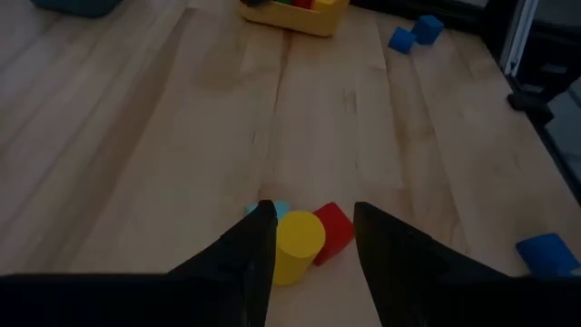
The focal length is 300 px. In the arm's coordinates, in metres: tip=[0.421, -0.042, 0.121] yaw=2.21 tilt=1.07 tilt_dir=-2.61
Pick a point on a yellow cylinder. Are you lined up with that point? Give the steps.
Yellow cylinder: pixel (295, 241)
Where the gripper would land if lowered vertically: (275, 306)
Gap right in the image: about 0.001 m
Gap up in the image: about 0.017 m
Image right, in the arm's axes = (cos(yaw), sin(yaw)) = (cos(2.21), sin(2.21)) = (-0.597, 0.803)
Image up, in the arm's axes = (-sin(yaw), cos(yaw)) = (-0.803, -0.597)
Move = gap right * image right + gap up * image up = 0.001 * (-0.597, 0.803) + 0.017 * (-0.803, -0.597) = (-0.014, -0.009) m
Target = tip + move = (0.421, -0.042) + (-0.014, -0.009) = (0.407, -0.051) m
Length of the move = sqrt((-0.014)^2 + (-0.009)^2) = 0.017 m
Lined up (within 0.02 m)? 0.017 < 0.02, so yes
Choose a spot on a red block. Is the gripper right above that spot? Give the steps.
Red block: pixel (335, 230)
Where the gripper would land if lowered vertically: (275, 306)
Gap right in the image: about 0.035 m
Gap up in the image: about 0.042 m
Image right, in the arm's axes = (cos(yaw), sin(yaw)) = (cos(2.21), sin(2.21)) = (-0.597, 0.803)
Image up, in the arm's axes = (-sin(yaw), cos(yaw)) = (-0.803, -0.597)
Move = gap right * image right + gap up * image up = 0.035 * (-0.597, 0.803) + 0.042 * (-0.803, -0.597) = (-0.055, 0.003) m
Target = tip + move = (0.421, -0.042) + (-0.055, 0.003) = (0.366, -0.039) m
Length of the move = sqrt((-0.055)^2 + 0.003^2) = 0.055 m
Lined up (within 0.02 m)? 0.055 >= 0.02, so no
